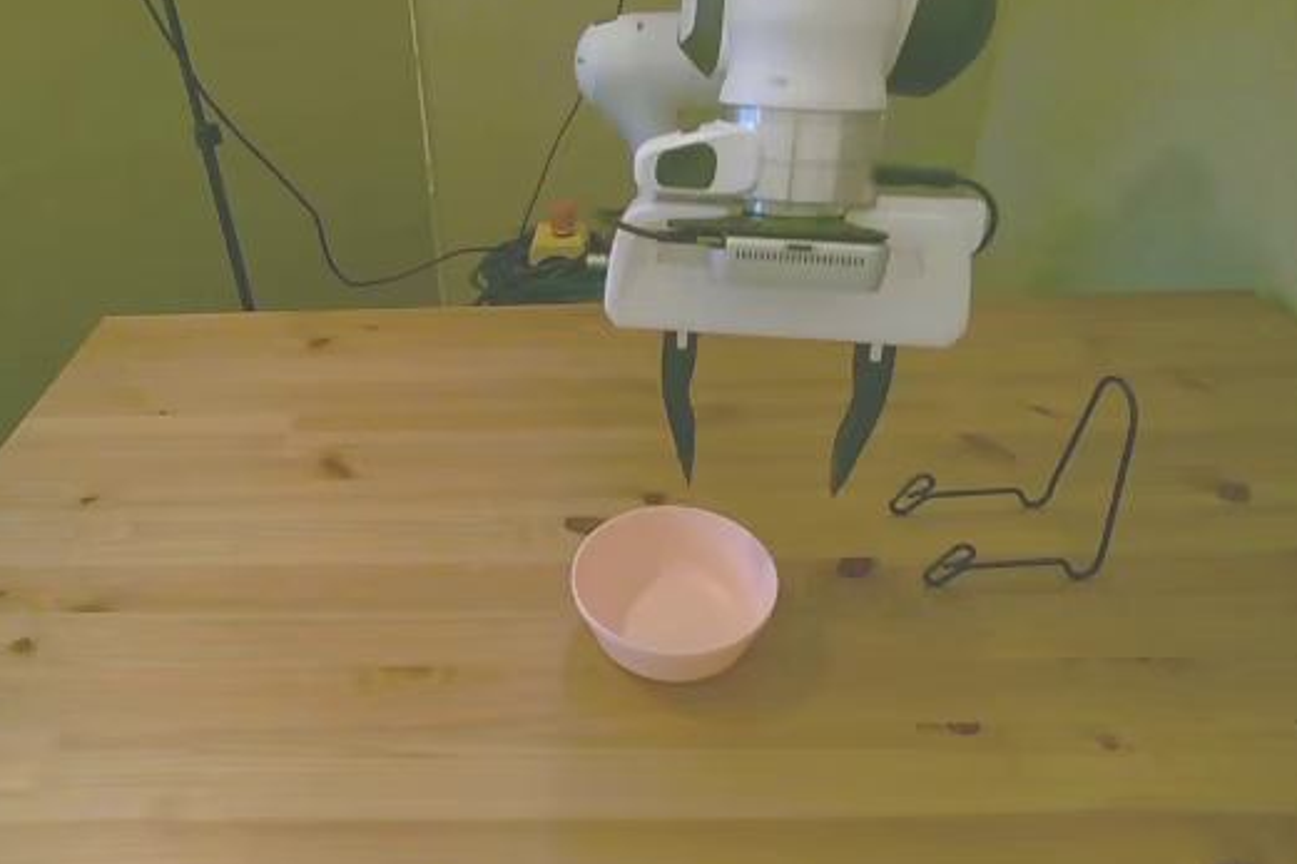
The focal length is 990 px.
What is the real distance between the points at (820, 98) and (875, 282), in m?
0.11
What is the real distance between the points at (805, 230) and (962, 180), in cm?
8.8
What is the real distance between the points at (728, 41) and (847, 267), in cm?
13.6
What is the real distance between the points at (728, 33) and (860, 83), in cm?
7.2
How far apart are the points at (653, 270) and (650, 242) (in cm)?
1.6
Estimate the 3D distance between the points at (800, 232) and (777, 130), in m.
0.06
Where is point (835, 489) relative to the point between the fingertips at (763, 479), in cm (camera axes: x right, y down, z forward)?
3.9, 0.4, -1.7
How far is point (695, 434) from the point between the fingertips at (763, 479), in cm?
5.3
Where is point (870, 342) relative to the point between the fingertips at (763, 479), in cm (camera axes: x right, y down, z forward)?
5.0, -8.1, -4.5
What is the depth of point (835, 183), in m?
0.50
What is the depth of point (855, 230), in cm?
52.4
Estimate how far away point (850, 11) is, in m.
0.47
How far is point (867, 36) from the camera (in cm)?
47.8
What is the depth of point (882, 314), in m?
0.54
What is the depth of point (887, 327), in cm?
53.7
